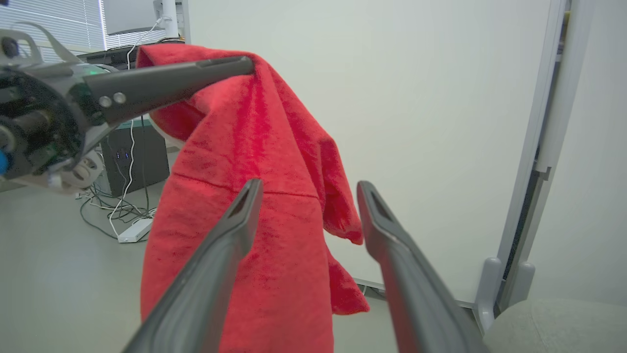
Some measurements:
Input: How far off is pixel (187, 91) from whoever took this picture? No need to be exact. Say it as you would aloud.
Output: five inches
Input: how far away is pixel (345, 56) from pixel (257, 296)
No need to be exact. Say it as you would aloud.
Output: twenty-six inches
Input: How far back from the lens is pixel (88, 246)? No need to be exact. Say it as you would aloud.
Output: forty-three inches
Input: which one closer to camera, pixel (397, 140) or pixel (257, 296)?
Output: pixel (257, 296)
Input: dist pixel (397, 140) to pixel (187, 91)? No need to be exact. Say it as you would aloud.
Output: twenty-four inches
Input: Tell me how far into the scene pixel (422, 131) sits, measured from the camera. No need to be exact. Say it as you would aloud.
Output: twenty-four inches
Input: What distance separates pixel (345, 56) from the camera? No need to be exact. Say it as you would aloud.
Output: twenty-five inches
